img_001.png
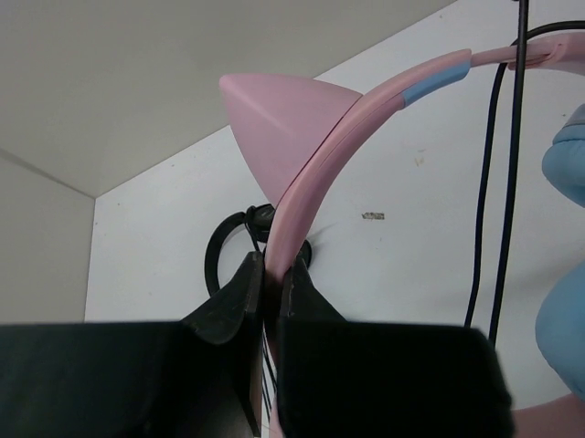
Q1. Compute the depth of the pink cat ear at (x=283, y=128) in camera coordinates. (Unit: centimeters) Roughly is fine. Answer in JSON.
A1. {"result_cm": 12}

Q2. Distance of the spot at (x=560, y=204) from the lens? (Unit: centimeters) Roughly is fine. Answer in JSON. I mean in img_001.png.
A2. {"result_cm": 40}

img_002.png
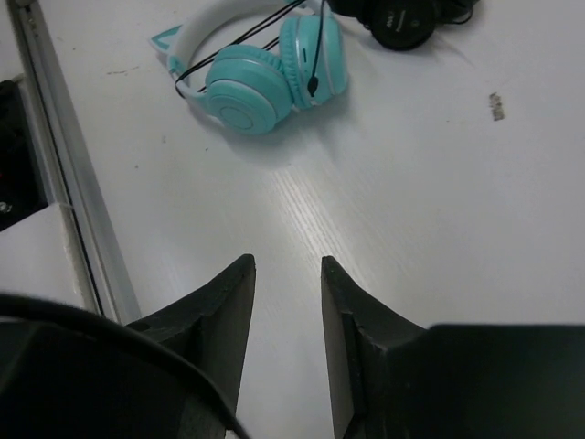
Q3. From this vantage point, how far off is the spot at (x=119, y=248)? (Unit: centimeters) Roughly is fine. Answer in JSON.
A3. {"result_cm": 35}

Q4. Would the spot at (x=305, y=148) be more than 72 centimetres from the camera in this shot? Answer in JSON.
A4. {"result": false}

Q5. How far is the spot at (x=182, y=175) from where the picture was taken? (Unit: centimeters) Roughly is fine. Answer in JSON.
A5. {"result_cm": 37}

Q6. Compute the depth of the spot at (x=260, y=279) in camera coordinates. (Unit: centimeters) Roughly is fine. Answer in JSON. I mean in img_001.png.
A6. {"result_cm": 11}

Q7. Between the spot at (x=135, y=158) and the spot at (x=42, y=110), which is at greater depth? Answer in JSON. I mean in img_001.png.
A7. {"result": "spot at (x=135, y=158)"}

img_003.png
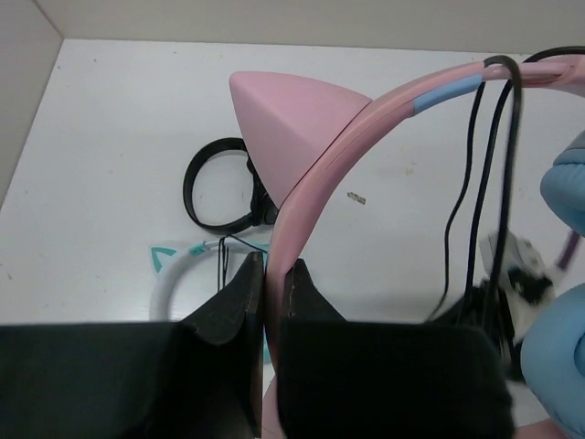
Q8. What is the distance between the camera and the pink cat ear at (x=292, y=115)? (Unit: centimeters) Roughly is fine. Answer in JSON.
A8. {"result_cm": 12}

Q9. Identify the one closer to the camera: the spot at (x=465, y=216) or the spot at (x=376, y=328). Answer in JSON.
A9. {"result": "spot at (x=376, y=328)"}

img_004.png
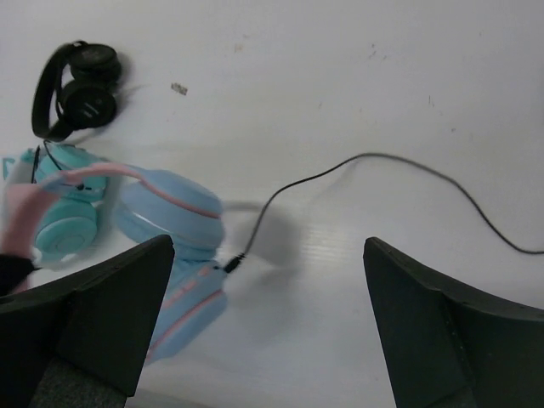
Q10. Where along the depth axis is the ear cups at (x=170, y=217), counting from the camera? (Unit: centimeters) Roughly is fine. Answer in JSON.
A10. {"result_cm": 25}

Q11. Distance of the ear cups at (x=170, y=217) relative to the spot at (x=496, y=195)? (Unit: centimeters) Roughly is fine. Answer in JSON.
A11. {"result_cm": 29}

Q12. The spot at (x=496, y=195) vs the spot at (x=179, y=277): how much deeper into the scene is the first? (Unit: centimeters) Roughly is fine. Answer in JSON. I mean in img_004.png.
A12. {"result_cm": 5}

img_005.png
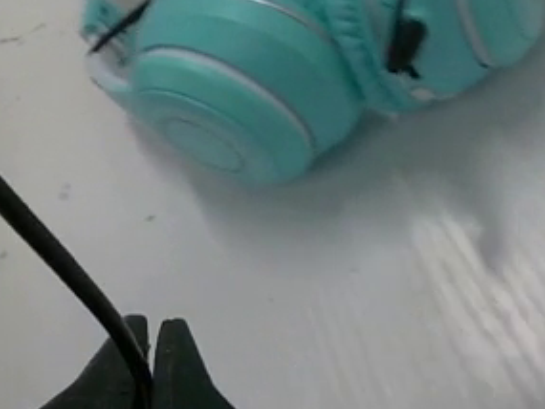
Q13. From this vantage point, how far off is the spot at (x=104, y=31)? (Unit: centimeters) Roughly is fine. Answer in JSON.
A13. {"result_cm": 33}

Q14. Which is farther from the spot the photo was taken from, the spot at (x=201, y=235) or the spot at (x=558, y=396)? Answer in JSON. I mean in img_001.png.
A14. {"result": "spot at (x=201, y=235)"}

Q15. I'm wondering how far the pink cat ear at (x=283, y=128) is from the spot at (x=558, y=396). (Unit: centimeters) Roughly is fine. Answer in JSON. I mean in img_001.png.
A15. {"result_cm": 38}

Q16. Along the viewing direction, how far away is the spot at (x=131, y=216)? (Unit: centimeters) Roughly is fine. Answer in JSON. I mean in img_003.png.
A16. {"result_cm": 54}

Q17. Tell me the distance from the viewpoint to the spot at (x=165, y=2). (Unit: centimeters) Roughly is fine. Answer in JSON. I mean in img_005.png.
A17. {"result_cm": 24}

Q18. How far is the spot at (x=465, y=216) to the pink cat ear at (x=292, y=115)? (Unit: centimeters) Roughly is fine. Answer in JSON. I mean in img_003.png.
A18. {"result_cm": 50}

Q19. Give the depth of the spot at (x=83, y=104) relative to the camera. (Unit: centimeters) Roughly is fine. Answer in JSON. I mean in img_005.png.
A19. {"result_cm": 35}

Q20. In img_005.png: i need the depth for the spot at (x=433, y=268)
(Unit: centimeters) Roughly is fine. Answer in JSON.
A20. {"result_cm": 25}

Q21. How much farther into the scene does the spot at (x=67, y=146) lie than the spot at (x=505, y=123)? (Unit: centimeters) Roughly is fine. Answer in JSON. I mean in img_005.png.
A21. {"result_cm": 8}

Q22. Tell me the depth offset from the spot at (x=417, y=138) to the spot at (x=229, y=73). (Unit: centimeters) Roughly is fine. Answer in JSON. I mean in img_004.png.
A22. {"result_cm": 10}

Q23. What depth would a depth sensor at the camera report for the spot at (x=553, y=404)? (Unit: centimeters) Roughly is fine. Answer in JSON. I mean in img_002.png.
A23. {"result_cm": 3}

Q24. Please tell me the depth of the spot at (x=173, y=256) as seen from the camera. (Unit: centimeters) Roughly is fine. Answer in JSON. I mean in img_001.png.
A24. {"result_cm": 61}

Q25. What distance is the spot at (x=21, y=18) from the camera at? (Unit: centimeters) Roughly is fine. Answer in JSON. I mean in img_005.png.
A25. {"result_cm": 41}

